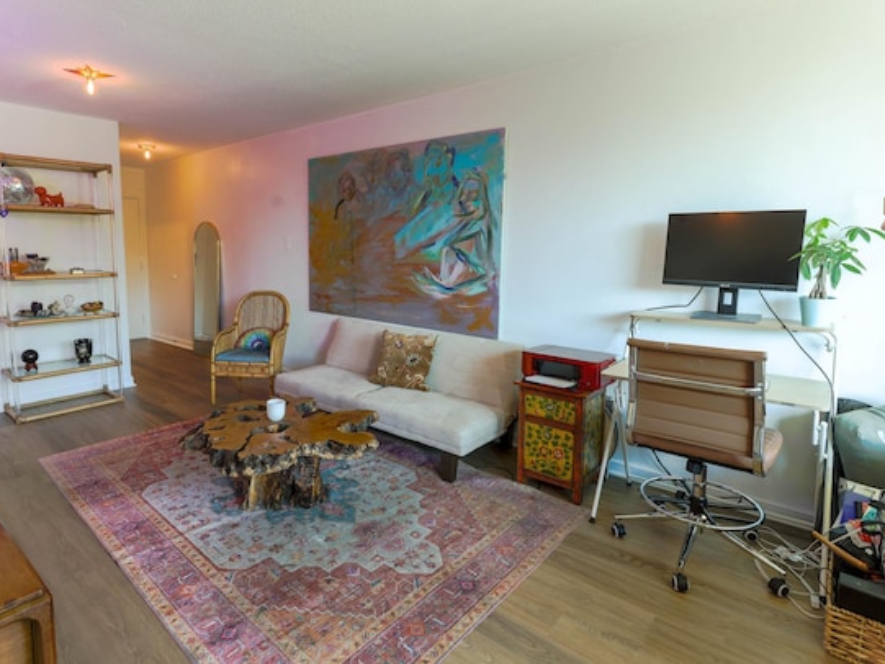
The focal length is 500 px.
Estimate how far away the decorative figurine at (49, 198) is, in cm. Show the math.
Edges: (35, 195), (64, 197)
Physical span: about 24.5 cm
Span in pixels = sqrt((64 - 35)^2 + (197 - 195)^2) = 29 px
Distance from the camera = focal length * physical span / span in pixels = 500 * 24.5 / 29 = 422.4 cm
